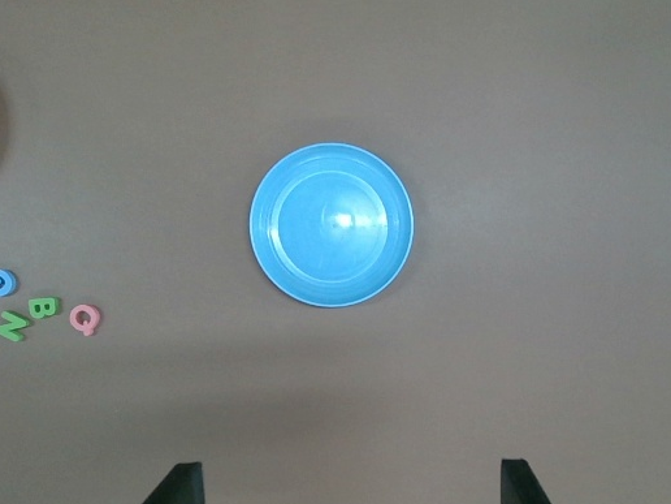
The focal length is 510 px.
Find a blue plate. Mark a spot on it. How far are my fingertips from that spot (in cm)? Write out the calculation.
Where the fingertips would meet: at (352, 469), depth ≈ 16.4 cm
Blue plate: at (332, 218), depth ≈ 62.7 cm
Ahead = object depth − fingertip depth = 62.7 − 16.4 = 46.3 cm
Right of the fingertips ≈ -5.5 cm
Down from the fingertips ≈ -14.4 cm
Distance = √(ahead² + right² + down²) = √(46.3² + (-5.5)² + (-14.4)²) = 48.8 cm
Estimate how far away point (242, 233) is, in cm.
62.8
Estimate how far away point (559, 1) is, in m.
0.63
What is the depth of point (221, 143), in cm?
62.2
